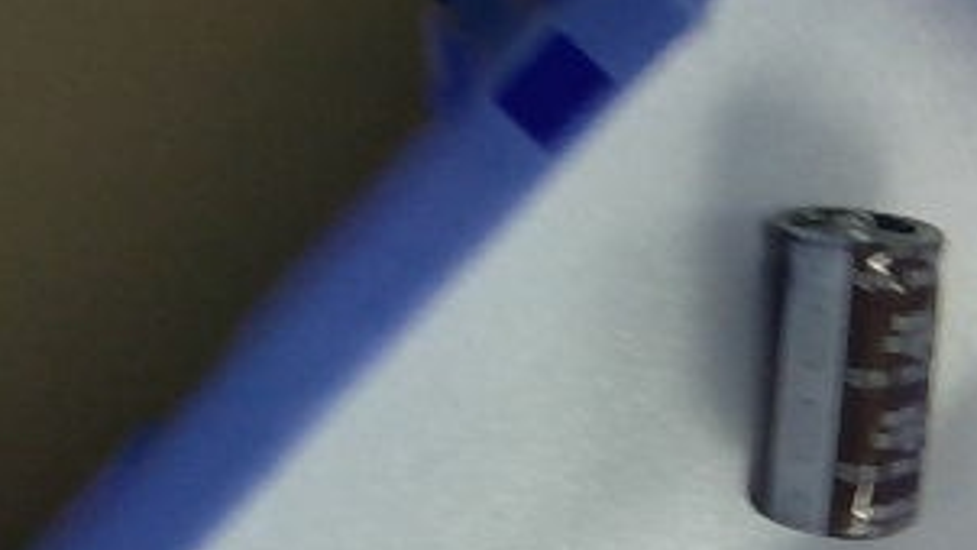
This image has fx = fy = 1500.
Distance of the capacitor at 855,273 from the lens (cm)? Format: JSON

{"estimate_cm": 27.3}

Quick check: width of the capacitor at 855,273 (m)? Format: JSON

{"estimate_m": 0.030}

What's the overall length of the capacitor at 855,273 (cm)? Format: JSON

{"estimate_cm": 6.4}

